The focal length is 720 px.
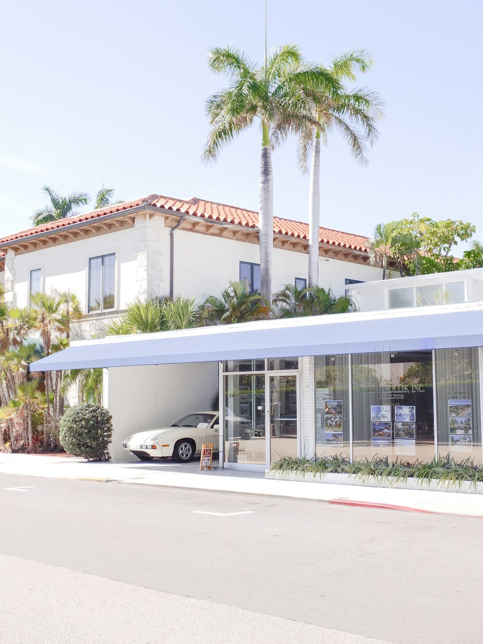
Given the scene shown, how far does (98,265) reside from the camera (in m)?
25.2

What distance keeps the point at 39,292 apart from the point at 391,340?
55.8 feet

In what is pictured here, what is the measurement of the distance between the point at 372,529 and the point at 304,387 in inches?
286

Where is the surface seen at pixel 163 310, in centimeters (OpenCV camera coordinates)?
(-241, -34, 2222)

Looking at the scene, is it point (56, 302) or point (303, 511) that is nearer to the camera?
point (303, 511)

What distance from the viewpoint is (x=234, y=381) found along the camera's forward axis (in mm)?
18906

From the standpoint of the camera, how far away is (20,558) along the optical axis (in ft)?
25.6

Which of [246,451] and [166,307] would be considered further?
[166,307]

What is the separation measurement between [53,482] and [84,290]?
10.5 metres

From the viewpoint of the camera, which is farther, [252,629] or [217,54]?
[217,54]

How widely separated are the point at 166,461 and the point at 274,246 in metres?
9.68

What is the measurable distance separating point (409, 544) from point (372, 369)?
24.4 ft

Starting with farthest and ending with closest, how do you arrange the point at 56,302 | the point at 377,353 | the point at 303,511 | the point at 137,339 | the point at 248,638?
the point at 56,302, the point at 137,339, the point at 377,353, the point at 303,511, the point at 248,638

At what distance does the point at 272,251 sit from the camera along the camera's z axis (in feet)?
78.2

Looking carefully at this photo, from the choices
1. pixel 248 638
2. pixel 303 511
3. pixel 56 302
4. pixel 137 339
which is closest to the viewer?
pixel 248 638

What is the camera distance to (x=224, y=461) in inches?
744

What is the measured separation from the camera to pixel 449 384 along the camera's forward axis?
48.7 ft

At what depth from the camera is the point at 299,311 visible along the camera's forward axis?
24953 mm

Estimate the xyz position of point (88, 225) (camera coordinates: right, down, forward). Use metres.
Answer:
(-5.25, -3.31, 24.83)

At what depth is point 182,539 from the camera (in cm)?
908

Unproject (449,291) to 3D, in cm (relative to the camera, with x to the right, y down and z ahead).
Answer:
(672, -98, 2344)

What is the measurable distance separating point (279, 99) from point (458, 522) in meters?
15.3

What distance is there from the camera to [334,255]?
2942 centimetres
